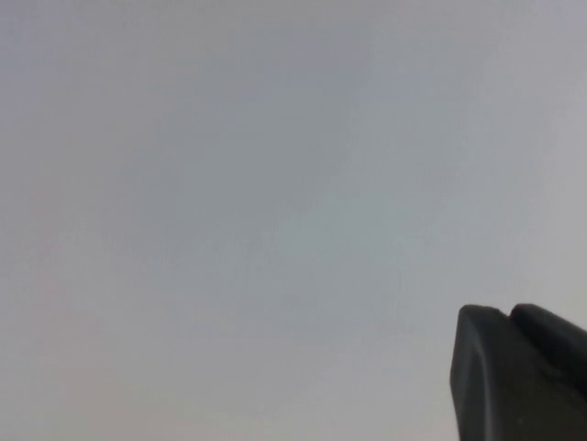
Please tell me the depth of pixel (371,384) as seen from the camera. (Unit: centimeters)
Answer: 51.1
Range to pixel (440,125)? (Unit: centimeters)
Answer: 44.8
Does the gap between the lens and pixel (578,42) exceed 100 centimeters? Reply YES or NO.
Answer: NO
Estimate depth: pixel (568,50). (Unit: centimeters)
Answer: 43.1
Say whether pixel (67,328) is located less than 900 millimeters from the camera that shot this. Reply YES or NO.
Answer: YES
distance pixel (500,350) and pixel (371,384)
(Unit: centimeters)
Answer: 43.4
